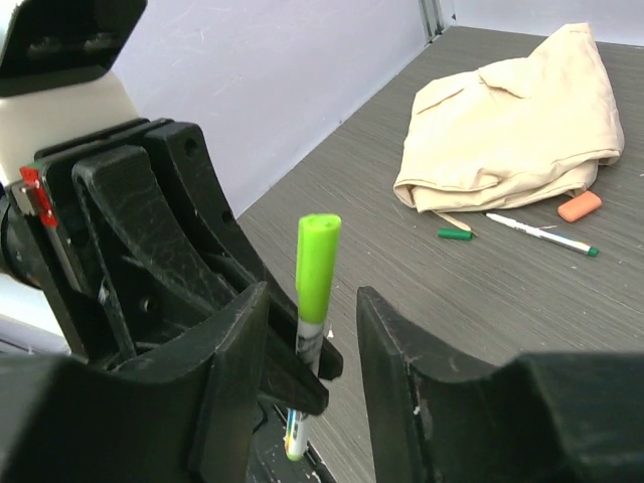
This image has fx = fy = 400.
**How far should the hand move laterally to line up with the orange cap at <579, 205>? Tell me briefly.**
30.2 centimetres right or so.

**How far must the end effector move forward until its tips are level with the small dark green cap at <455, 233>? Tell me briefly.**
25.5 centimetres ahead.

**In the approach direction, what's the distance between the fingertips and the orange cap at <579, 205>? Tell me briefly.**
24.1 centimetres more.

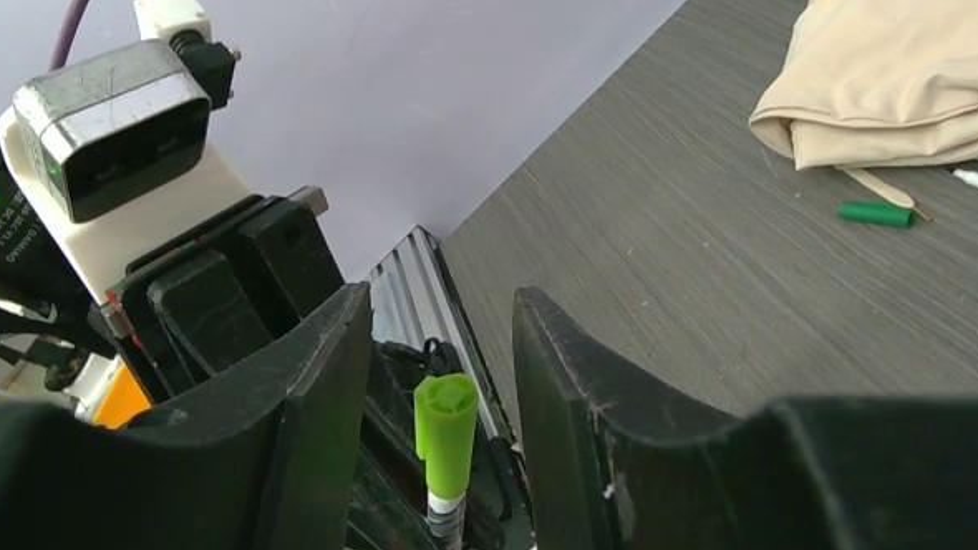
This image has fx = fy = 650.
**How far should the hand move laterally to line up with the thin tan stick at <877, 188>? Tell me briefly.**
28.1 centimetres right or so.

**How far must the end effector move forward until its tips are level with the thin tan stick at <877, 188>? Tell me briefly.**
20.3 centimetres ahead.

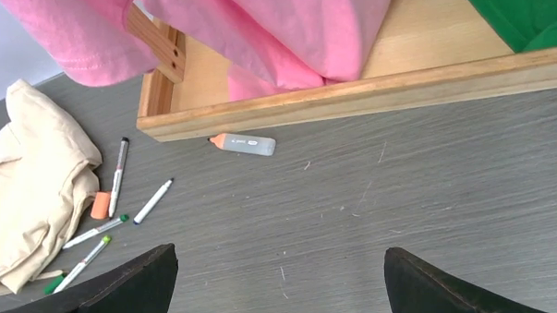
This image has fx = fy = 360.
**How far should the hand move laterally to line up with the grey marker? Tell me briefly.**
5.1 centimetres left or so.

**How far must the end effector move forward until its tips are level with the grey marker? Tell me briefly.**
29.4 centimetres ahead.

